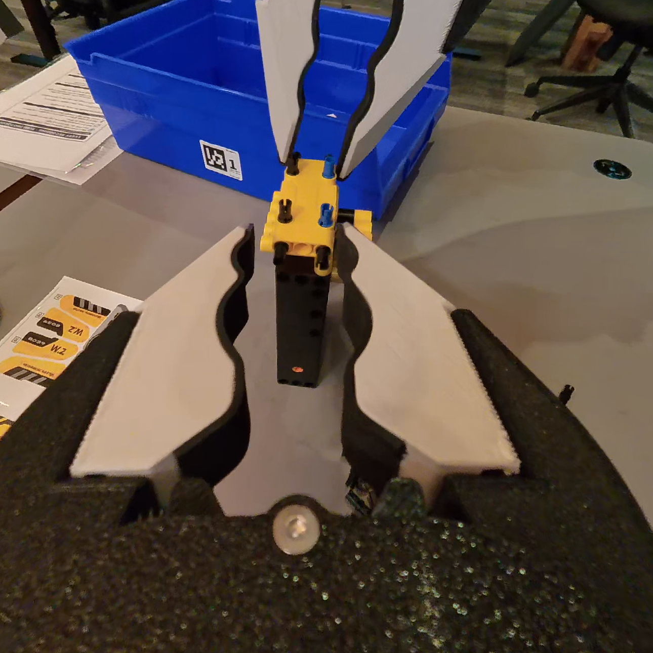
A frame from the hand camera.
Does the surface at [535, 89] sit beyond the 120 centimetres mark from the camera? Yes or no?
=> yes
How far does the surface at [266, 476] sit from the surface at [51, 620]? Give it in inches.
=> ~7.4 inches
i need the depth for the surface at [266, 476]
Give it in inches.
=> ~9.0 inches
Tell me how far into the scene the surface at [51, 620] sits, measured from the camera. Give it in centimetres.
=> ~4.7 centimetres
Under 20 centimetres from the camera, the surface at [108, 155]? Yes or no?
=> no
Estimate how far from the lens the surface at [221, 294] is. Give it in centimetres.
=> ~9.7 centimetres
